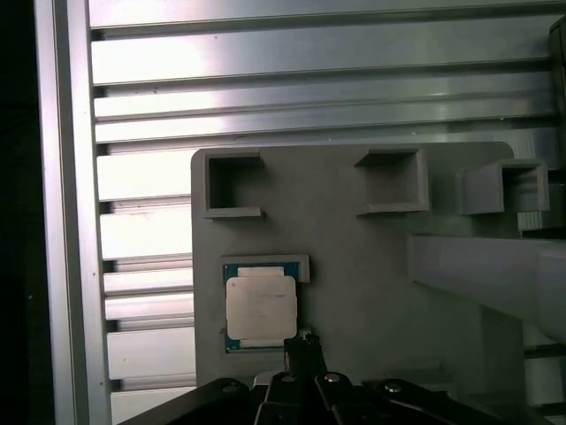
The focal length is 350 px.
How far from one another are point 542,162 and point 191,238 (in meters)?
0.22

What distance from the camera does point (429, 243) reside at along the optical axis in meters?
0.20

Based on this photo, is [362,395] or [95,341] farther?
[95,341]

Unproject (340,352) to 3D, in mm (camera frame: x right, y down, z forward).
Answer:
(39, 89, 229)

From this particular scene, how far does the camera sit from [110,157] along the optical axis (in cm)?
23.8

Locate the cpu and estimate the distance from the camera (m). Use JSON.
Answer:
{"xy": [258, 309], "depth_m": 0.214}

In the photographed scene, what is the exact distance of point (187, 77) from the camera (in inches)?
9.45

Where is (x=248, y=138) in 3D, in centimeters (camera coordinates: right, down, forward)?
(-2.2, -5.3, 24.0)

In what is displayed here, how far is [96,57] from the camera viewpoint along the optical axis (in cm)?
24.0

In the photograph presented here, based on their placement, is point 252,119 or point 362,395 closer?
point 362,395

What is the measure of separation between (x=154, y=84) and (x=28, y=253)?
3.579 ft

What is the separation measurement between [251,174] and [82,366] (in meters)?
0.17

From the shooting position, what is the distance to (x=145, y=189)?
23.7 cm

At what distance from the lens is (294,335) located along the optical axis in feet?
0.70

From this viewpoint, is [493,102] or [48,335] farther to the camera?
[48,335]

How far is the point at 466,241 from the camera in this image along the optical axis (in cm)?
16.3

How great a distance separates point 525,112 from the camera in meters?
0.24

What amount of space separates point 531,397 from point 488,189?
151 mm

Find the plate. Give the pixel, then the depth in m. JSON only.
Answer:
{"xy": [354, 266], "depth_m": 0.231}
